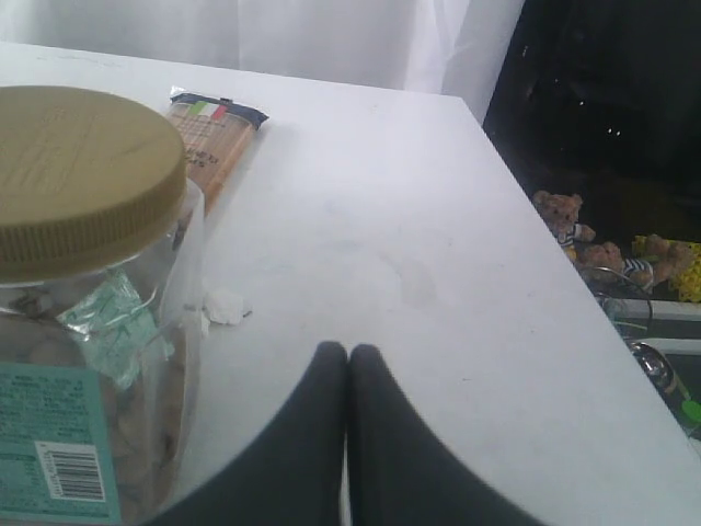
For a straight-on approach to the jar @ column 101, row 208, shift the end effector 6.8 centimeters left and 2.7 centimeters up.
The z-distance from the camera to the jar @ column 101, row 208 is 15.1 centimeters.
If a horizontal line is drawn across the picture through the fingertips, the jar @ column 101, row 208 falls above it.
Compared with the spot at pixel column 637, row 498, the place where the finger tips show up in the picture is higher.
